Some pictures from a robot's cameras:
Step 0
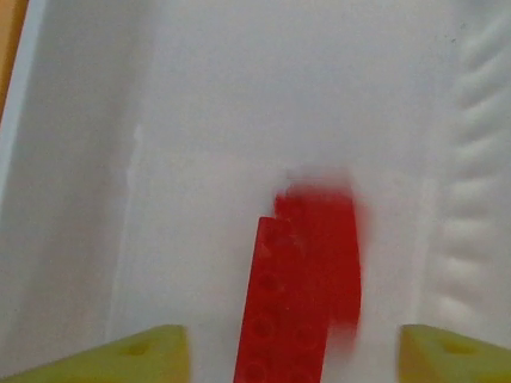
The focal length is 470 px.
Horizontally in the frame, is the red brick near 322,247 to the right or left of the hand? Right.
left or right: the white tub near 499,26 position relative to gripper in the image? Right.
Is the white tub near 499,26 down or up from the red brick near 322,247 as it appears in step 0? Up.
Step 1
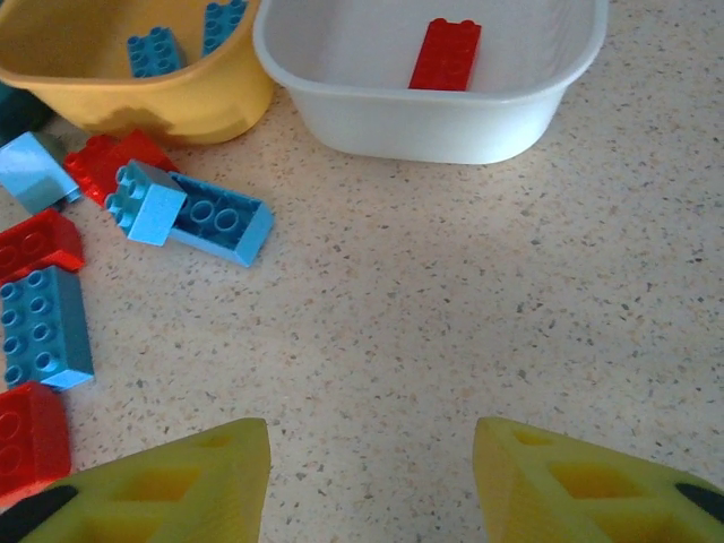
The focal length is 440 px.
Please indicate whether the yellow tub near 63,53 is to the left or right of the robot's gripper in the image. Left.
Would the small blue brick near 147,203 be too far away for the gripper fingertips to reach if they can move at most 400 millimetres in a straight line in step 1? No.
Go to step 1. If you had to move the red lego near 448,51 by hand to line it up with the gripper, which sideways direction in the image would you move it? Left.
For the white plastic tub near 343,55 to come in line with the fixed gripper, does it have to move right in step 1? Yes.
